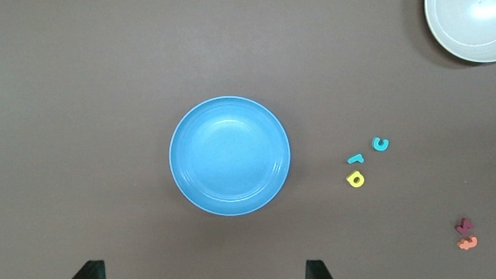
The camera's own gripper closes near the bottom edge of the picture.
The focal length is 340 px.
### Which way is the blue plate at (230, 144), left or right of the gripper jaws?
right

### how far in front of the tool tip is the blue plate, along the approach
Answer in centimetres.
40.7

